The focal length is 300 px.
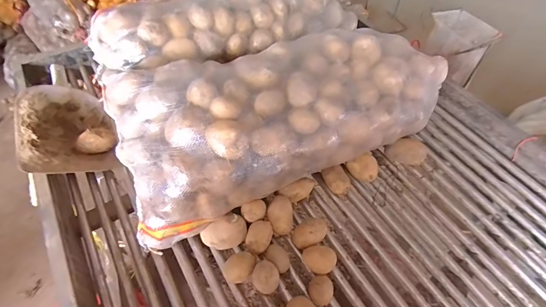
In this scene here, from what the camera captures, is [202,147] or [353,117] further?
[353,117]

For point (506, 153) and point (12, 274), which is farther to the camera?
point (12, 274)

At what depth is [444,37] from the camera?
146.4 cm

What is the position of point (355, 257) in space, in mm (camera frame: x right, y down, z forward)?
(160, 202, 601)

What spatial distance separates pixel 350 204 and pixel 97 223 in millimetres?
536

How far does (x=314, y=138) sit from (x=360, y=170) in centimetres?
18.1

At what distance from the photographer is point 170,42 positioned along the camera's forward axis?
64.1cm

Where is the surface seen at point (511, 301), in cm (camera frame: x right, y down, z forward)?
(43.9, 27.2, 57.8)

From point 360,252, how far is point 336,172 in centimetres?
16.6

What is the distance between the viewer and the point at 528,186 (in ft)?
2.361

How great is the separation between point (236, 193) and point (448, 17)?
1566mm

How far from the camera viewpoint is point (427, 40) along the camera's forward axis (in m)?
1.565

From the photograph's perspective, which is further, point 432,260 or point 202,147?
point 432,260

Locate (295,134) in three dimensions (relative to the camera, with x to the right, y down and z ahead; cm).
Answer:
(4.0, -3.5, 54.7)

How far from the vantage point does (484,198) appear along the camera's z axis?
68.8 centimetres

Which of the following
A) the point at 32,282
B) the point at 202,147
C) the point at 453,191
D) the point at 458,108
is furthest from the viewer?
the point at 32,282

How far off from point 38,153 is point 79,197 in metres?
0.121

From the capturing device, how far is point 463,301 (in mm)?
577

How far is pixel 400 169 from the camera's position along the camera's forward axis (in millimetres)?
719

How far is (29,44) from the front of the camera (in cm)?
221.3

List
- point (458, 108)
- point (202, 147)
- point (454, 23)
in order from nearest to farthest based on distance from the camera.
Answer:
point (202, 147) → point (458, 108) → point (454, 23)

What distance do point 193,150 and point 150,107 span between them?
4.34 inches

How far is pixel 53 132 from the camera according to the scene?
0.675 meters
